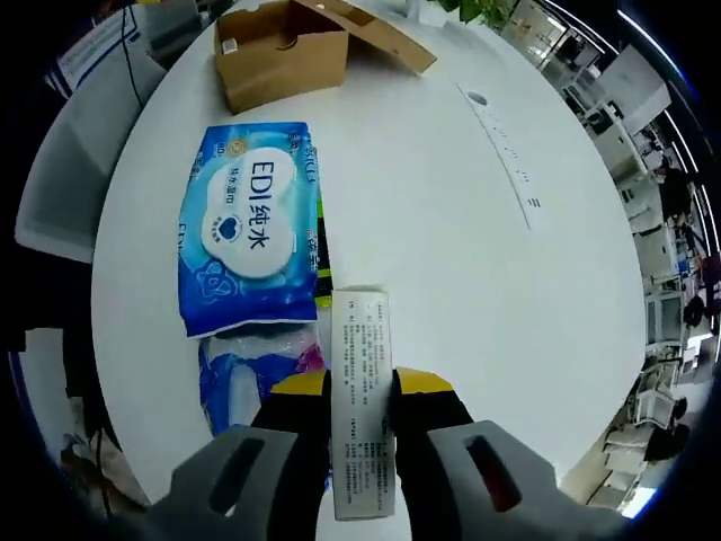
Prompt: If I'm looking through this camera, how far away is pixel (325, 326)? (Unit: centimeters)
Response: It's 18.7 cm away.

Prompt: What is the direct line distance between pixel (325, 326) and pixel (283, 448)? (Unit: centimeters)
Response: 13.5 cm or so.

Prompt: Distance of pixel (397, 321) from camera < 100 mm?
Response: No

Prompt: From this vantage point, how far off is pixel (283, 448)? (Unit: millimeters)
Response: Roughly 51 mm.

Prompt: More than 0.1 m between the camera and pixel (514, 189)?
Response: Yes

